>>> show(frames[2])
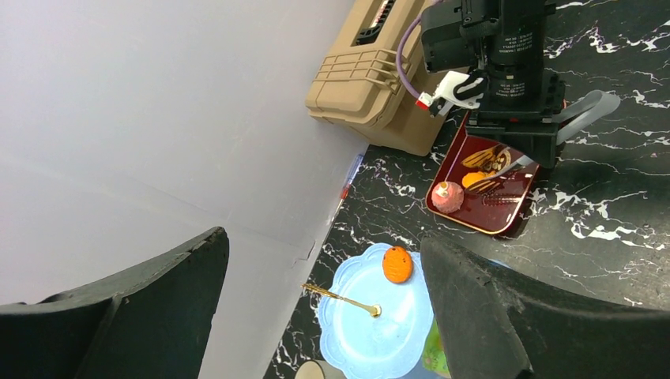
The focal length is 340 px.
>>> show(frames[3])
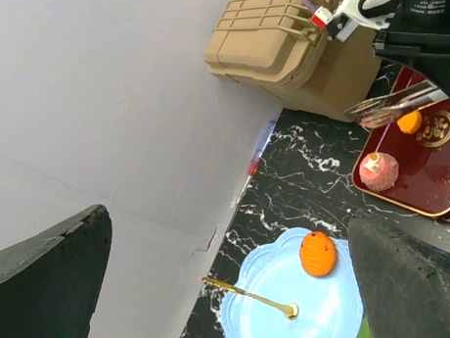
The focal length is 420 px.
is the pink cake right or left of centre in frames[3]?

right

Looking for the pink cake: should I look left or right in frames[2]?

right

